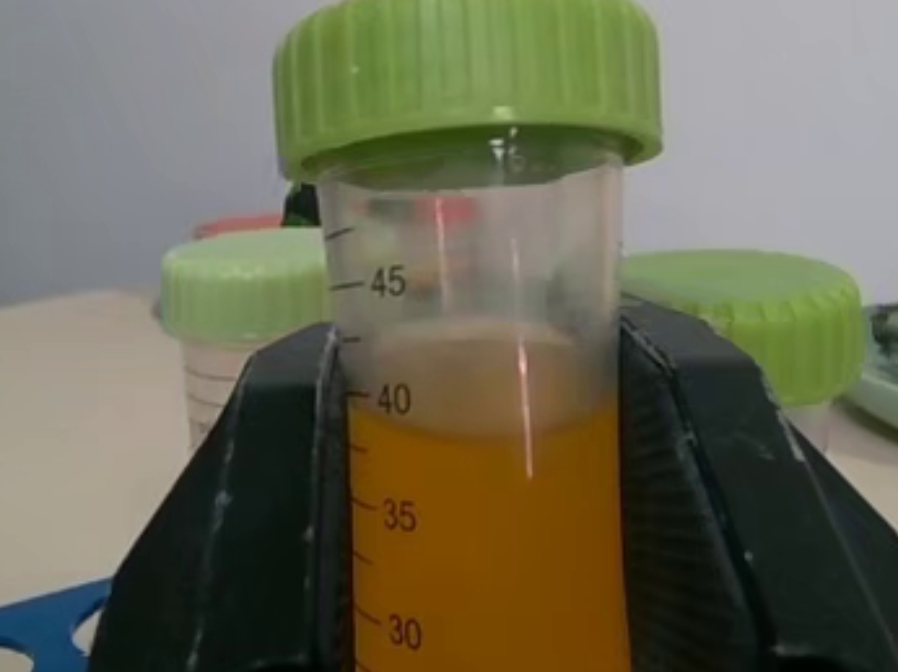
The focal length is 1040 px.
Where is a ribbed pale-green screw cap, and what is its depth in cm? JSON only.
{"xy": [473, 53], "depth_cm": 7.3}
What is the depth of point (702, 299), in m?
0.110
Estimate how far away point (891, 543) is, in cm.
6.2
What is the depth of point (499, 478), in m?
0.081
